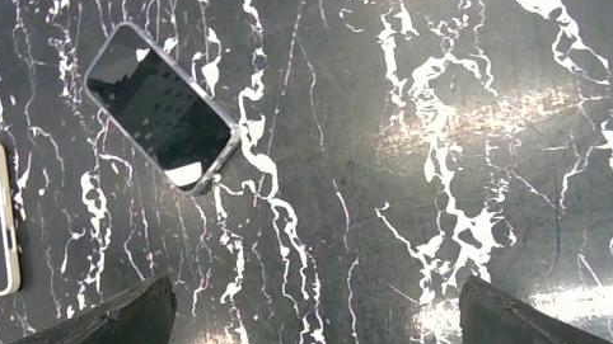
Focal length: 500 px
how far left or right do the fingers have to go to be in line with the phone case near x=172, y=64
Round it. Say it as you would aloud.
twelve centimetres left

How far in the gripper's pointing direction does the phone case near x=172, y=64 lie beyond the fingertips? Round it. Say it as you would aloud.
twenty-eight centimetres

